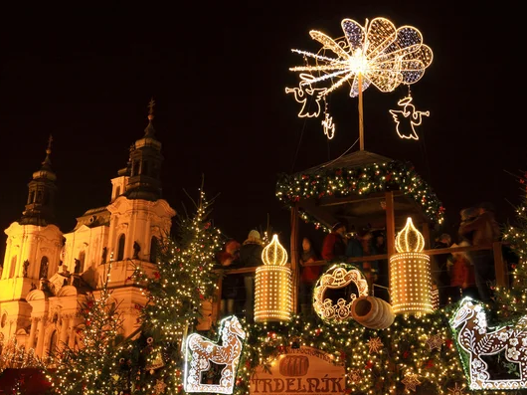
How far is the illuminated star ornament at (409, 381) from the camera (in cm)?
981.2
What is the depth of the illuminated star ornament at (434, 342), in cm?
983.6
